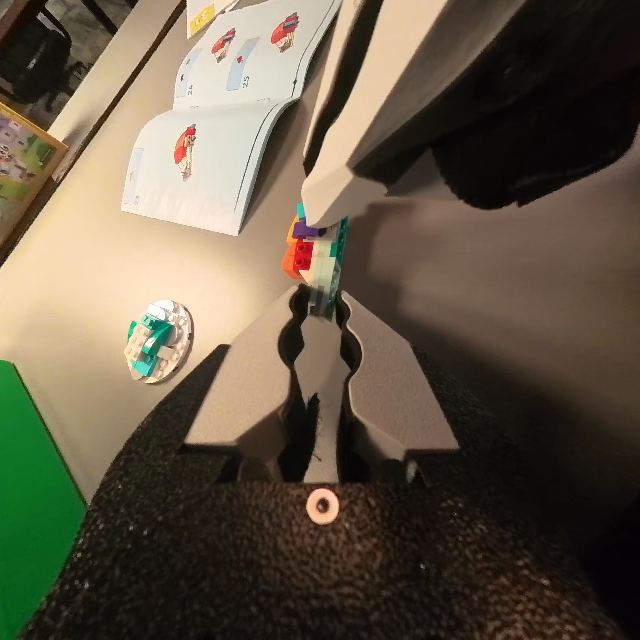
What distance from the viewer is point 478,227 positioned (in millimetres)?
136

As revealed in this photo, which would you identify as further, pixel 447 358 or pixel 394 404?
pixel 447 358

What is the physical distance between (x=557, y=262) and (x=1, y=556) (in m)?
0.310

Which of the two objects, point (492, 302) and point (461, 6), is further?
point (492, 302)

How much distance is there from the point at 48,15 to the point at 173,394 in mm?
3181

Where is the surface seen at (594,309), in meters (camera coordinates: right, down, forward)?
(0.112, -0.004, 0.110)

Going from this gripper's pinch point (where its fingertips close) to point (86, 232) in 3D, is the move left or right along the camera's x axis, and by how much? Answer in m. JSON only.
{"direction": "left", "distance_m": 0.262}

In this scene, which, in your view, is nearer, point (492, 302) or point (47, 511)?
point (492, 302)

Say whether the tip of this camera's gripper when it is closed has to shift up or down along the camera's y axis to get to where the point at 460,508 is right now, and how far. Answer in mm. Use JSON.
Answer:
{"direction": "down", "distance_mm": 50}

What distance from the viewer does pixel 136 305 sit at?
230mm

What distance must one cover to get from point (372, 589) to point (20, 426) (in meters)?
0.312

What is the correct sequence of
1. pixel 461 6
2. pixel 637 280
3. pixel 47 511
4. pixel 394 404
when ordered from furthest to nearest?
1. pixel 47 511
2. pixel 637 280
3. pixel 394 404
4. pixel 461 6

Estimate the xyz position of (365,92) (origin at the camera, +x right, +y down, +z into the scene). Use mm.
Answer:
(11, -52, 62)

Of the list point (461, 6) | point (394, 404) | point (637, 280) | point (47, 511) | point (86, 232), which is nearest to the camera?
point (461, 6)

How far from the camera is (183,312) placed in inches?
7.88

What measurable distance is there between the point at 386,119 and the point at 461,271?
9.9cm

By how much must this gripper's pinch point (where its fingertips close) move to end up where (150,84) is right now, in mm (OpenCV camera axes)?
(-210, -276, 180)

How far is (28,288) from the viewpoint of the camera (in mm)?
322

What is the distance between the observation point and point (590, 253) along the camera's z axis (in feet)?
0.377

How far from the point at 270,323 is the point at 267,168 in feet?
0.525

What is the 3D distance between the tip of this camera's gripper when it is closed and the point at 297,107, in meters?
0.167

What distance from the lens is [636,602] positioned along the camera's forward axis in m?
0.085

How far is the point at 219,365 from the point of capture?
0.086 metres

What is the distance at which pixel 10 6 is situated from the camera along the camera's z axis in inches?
48.79

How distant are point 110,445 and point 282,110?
283mm

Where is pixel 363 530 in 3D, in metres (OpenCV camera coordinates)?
(0.008, 0.037, 0.047)

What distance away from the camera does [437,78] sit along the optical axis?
0.042m
